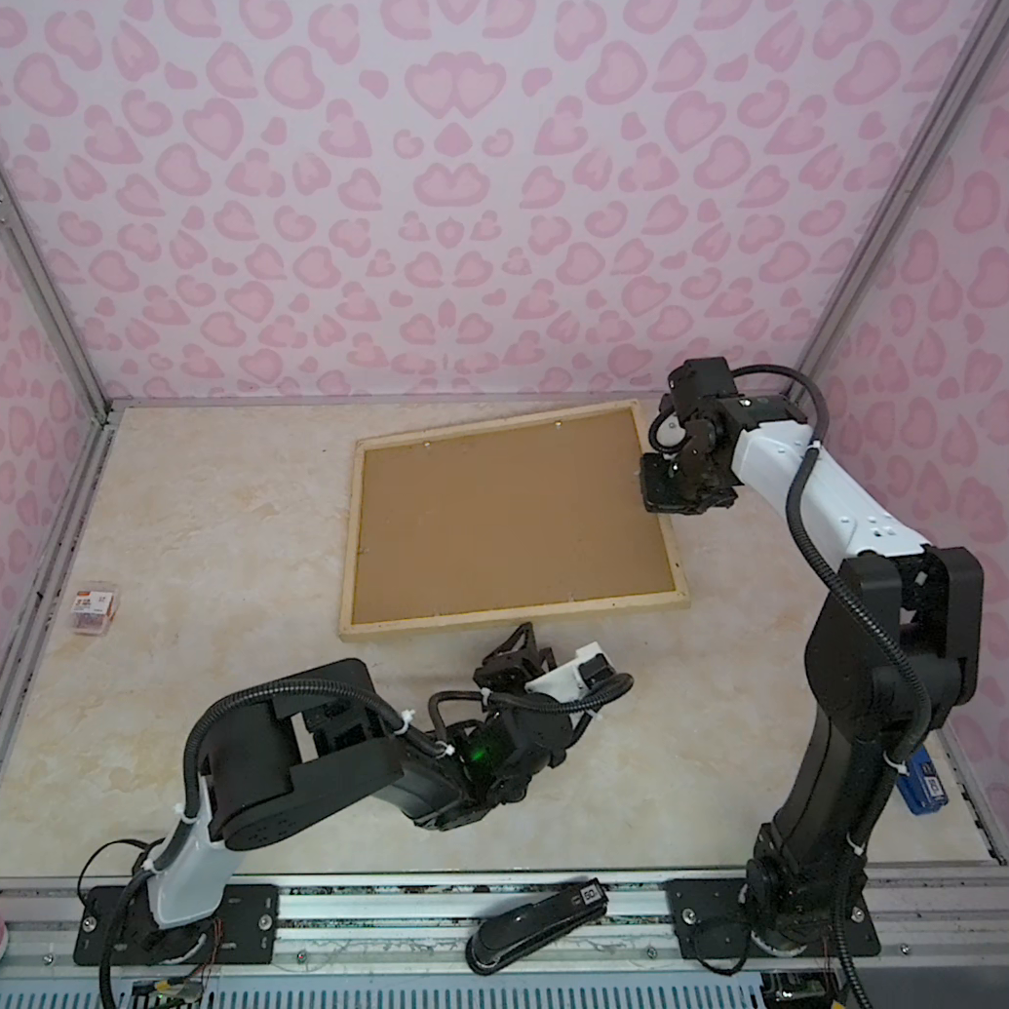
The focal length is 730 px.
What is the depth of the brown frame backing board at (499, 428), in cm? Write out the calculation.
Endpoints: (365, 448), (633, 407)
Actual size ≈ 40.8 cm
Size in the image = √((633 - 365)² + (448 - 407)²) = 271 px
Depth = focal length · actual size / size in the image = 730 · 40.8 / 271 = 109.9 cm
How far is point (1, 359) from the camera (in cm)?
100.4
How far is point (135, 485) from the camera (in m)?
1.127
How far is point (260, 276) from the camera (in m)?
1.082
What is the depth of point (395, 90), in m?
0.892
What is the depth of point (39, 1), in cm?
80.4
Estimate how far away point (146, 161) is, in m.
0.948
